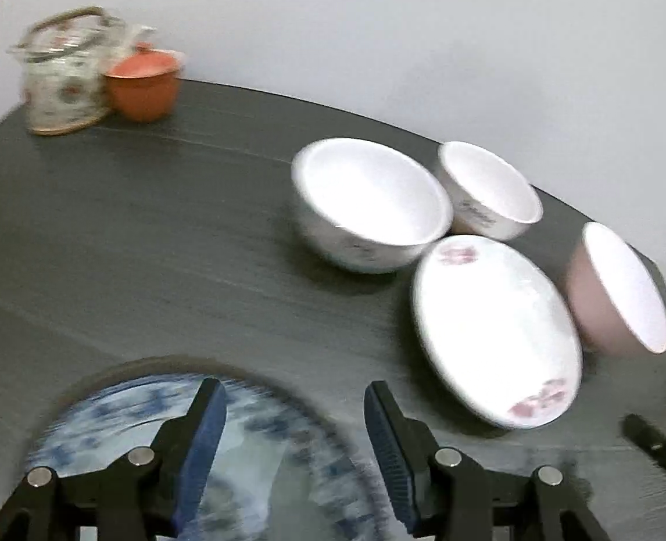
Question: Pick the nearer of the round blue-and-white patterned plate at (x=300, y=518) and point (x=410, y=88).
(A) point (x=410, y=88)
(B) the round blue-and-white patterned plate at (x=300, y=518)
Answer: B

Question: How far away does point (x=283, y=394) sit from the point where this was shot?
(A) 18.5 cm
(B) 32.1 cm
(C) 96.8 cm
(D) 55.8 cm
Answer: A

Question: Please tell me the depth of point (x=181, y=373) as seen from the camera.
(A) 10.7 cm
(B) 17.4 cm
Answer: B

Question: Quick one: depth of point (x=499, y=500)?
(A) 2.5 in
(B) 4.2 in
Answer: A

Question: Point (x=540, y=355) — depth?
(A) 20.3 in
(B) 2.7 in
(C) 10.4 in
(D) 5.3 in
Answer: C

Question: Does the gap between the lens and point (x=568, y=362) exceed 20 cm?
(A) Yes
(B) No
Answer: A

